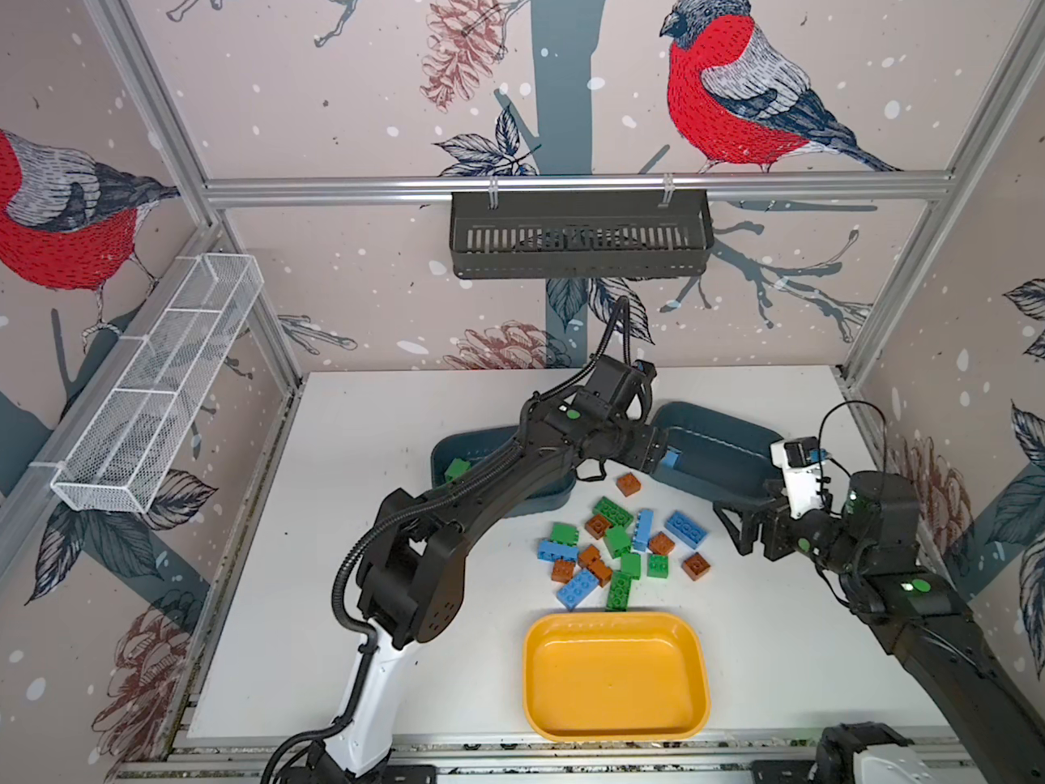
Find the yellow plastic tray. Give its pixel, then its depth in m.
(590, 675), 0.845 m
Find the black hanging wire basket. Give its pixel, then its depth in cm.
(537, 234), 110.2 cm
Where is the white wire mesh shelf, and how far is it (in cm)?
(127, 445), 73.2 cm
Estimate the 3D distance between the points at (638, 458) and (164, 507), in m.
0.712
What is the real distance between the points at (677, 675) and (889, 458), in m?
0.654
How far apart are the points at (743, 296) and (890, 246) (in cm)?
26.4
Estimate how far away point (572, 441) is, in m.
0.653
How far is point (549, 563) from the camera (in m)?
0.962
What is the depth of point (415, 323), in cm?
120.7
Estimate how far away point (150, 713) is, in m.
0.836
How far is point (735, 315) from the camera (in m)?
1.205
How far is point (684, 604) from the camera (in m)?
0.919
